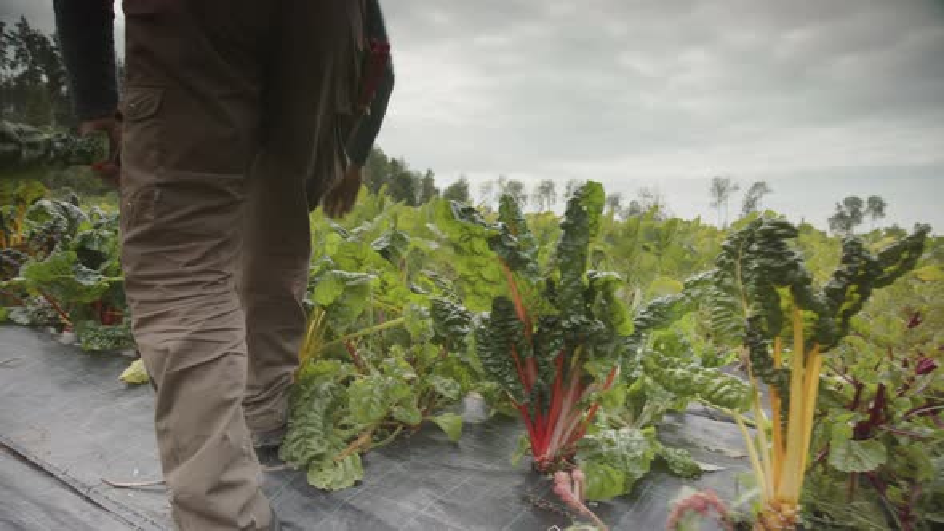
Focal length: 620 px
* **the yellow chard stem at pixel (794, 419) camera distance (m):** 0.904
* **the spot at pixel (215, 419) camera distance (m):** 0.873
* **the spot at pixel (301, 114) camera distance (m):** 1.053
* **the spot at pixel (557, 451) camera distance (m):** 1.154
* **the spot at pixel (210, 146) camera distance (m):** 0.919
